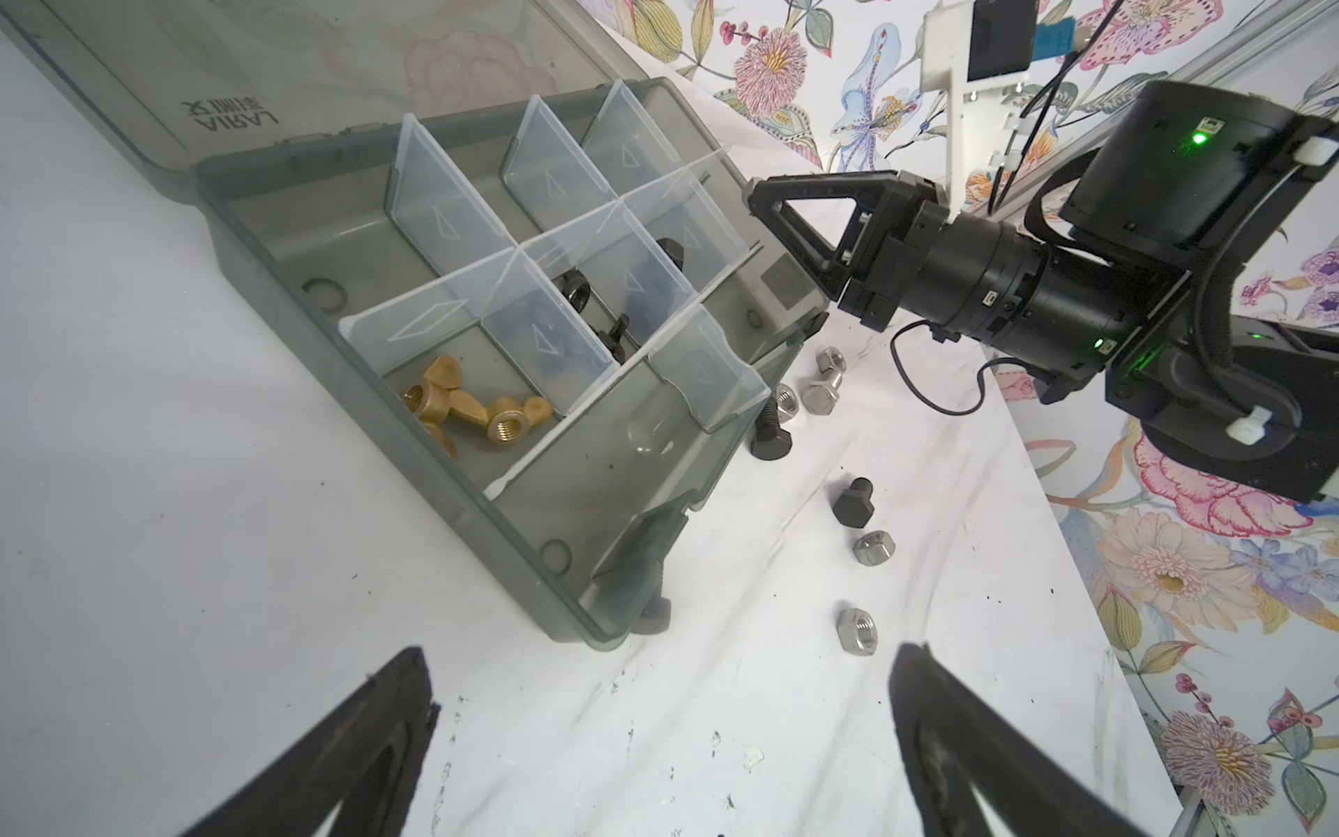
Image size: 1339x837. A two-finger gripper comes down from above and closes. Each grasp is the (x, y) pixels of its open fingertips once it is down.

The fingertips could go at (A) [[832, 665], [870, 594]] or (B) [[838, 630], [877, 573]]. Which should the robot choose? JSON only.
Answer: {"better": "A", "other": "blocked"}

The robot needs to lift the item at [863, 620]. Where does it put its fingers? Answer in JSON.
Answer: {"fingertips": [[847, 592], [864, 676]]}

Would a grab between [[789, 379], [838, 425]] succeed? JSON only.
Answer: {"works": true}

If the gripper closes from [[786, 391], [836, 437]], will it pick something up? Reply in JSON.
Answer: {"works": false, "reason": "slips"}

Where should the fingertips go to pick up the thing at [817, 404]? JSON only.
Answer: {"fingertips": [[810, 428], [817, 375]]}

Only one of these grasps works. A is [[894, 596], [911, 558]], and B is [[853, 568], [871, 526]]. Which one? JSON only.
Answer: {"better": "B", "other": "misses"}

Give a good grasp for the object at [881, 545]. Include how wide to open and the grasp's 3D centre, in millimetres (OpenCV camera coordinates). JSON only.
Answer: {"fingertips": [[855, 582], [875, 522]], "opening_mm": 58, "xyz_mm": [144, 97, 337]}

